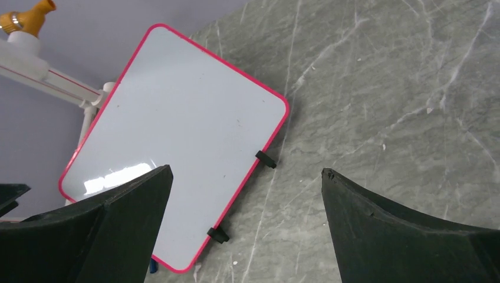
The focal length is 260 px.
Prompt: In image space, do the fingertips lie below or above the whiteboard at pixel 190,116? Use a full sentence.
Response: The fingertips appear below the whiteboard at pixel 190,116 in the shot.

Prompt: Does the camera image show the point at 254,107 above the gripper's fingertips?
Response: Yes.

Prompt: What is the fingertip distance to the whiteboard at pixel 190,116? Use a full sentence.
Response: Measured from the fingertips, the whiteboard at pixel 190,116 is 0.304 m away.

